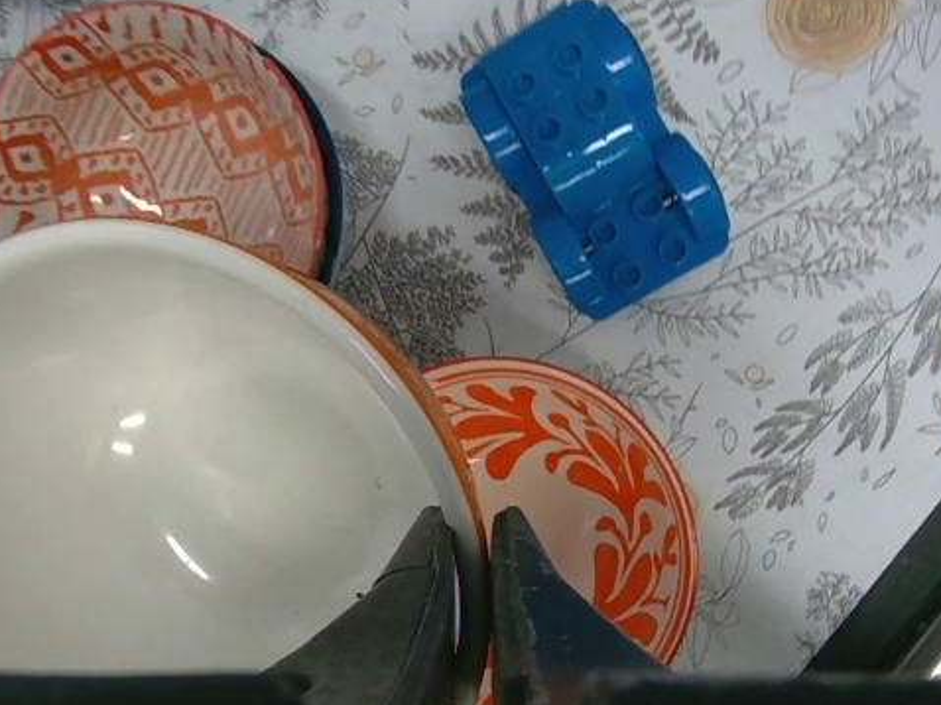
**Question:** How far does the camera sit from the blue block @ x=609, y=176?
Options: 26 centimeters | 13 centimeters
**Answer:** 26 centimeters

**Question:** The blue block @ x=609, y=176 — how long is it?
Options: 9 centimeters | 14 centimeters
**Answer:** 9 centimeters

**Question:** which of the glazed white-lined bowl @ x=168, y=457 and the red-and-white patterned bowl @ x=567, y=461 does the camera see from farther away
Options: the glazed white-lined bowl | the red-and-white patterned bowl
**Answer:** the red-and-white patterned bowl

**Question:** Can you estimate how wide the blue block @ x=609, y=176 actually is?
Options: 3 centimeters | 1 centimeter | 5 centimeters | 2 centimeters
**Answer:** 5 centimeters

